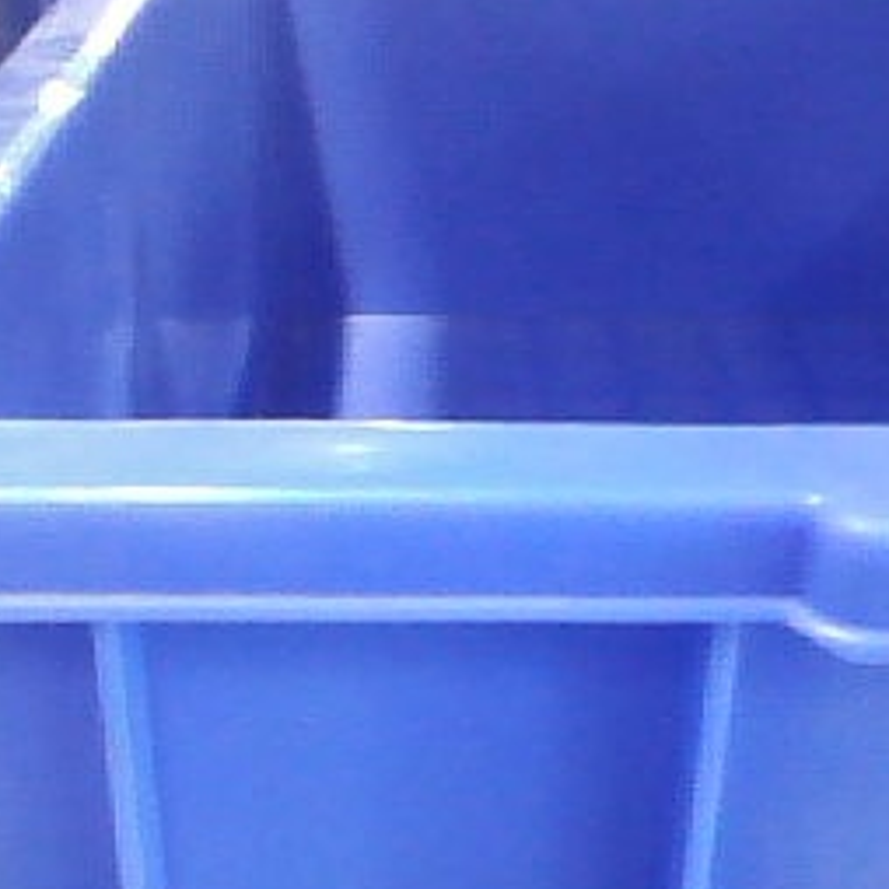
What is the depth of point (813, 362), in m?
0.606
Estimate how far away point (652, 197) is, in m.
0.622
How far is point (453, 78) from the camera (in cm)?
60.4
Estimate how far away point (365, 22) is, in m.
0.596
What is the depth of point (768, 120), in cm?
60.7
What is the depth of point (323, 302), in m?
0.647
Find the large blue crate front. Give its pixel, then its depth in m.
(862, 421), 0.575 m
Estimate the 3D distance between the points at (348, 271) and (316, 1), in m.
0.095
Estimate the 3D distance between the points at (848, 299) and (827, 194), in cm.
4.0
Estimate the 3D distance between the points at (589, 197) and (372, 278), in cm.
8.5
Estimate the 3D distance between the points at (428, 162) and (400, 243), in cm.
3.1
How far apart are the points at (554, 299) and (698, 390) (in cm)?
7.9
